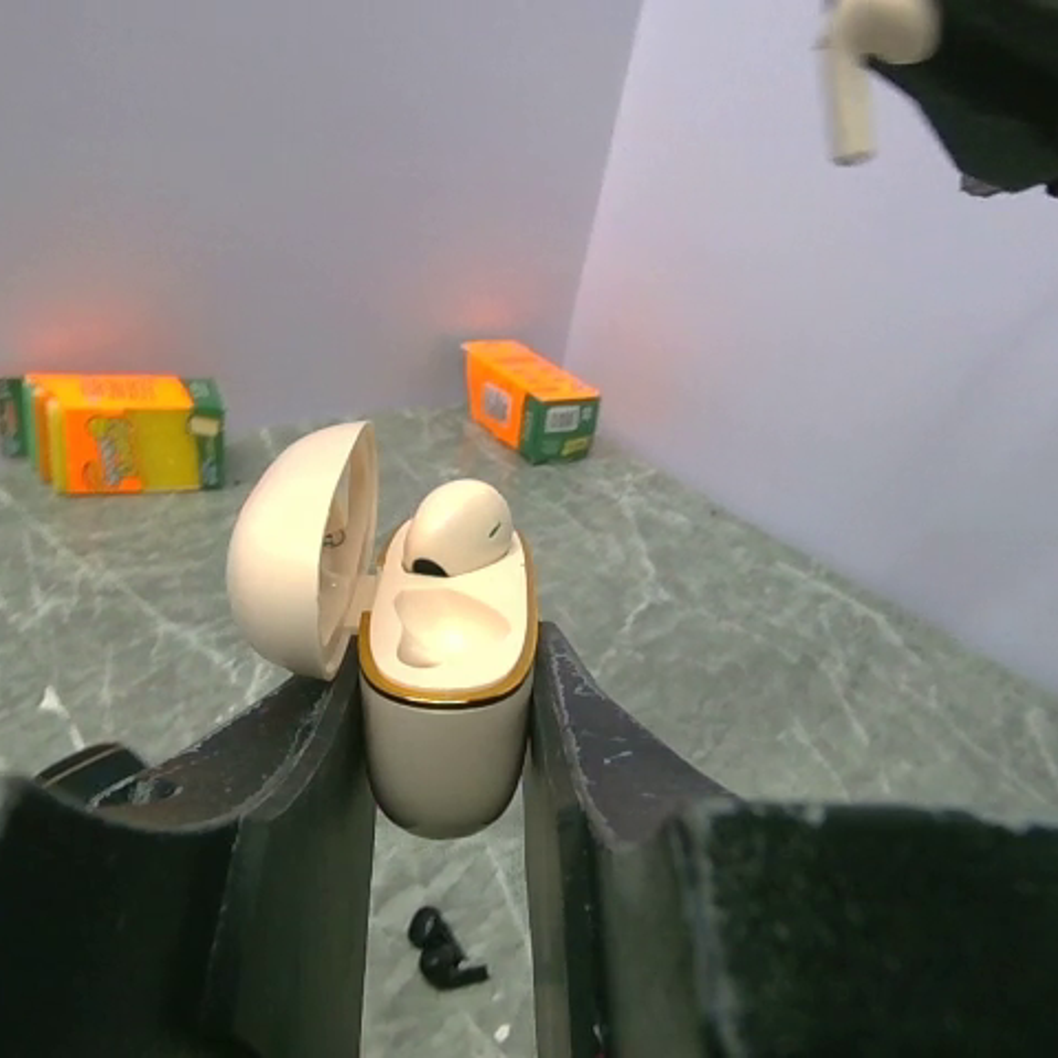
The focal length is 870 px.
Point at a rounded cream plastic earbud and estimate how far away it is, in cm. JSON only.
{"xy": [461, 527], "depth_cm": 12.5}
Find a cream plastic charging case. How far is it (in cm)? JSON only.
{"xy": [446, 644], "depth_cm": 11.2}
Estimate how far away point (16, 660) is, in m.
0.49
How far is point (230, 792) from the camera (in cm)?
7.5
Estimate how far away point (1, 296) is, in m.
0.62
